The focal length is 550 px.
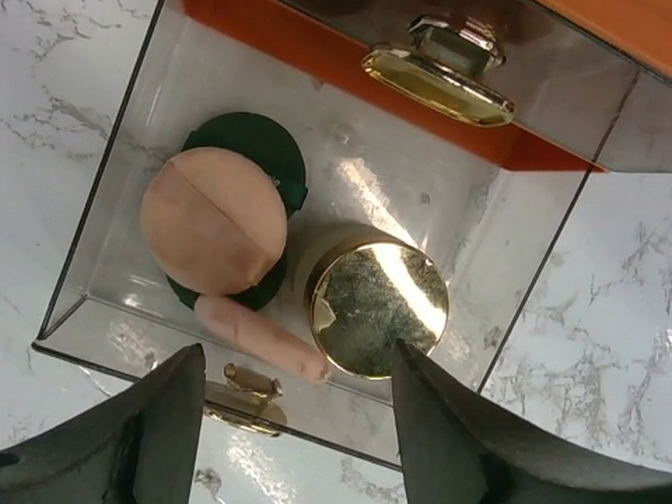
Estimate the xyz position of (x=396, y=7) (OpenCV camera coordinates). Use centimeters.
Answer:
(1.5, -5.9, 13.8)

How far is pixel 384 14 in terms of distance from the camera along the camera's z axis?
146 millimetres

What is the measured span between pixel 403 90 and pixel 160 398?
99mm

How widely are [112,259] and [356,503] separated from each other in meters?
0.17

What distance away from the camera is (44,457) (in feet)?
0.24

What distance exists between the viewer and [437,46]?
137 mm

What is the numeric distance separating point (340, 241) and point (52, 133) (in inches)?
5.11

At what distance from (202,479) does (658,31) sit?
25.0cm

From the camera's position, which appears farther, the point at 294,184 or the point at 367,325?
the point at 294,184

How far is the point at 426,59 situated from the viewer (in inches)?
5.22

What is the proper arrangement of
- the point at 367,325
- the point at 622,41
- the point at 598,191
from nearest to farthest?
the point at 622,41 → the point at 367,325 → the point at 598,191

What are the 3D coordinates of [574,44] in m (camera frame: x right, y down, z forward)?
(0.049, -0.043, 0.119)

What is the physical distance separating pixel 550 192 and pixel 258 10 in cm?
16.1

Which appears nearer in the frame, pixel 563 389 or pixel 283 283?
pixel 283 283

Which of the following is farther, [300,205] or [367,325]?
[300,205]

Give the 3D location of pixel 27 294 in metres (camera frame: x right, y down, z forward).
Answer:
(-0.136, 0.019, 0.233)

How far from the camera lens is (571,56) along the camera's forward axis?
0.12m

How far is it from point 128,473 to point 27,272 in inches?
7.30

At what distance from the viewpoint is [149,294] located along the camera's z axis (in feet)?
0.80

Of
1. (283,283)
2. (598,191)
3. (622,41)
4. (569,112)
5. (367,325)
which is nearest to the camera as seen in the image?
(622,41)

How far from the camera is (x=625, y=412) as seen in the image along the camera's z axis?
0.30m

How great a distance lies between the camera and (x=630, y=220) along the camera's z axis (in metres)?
0.29

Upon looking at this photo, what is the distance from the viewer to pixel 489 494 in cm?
7.2
